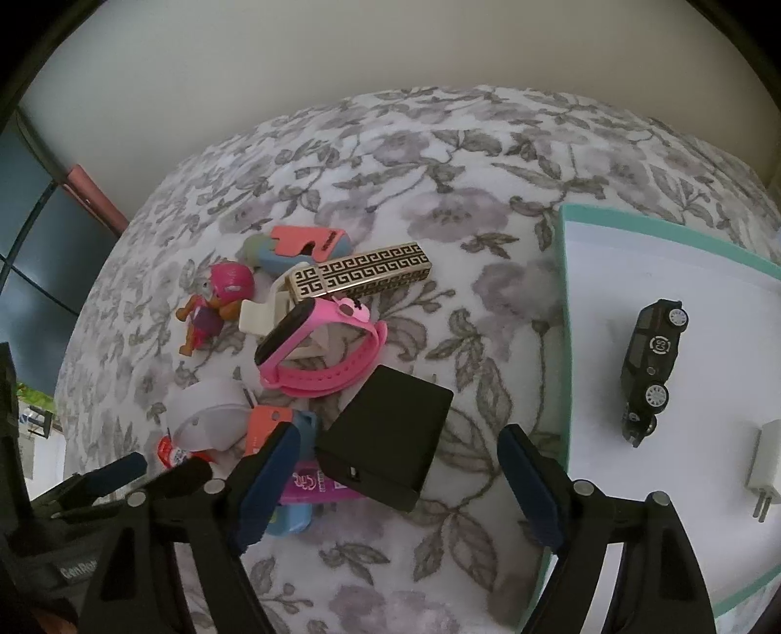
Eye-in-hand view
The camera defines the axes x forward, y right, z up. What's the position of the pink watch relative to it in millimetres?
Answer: (127, -37, 13)
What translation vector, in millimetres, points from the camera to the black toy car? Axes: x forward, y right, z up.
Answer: (97, 113, -3)
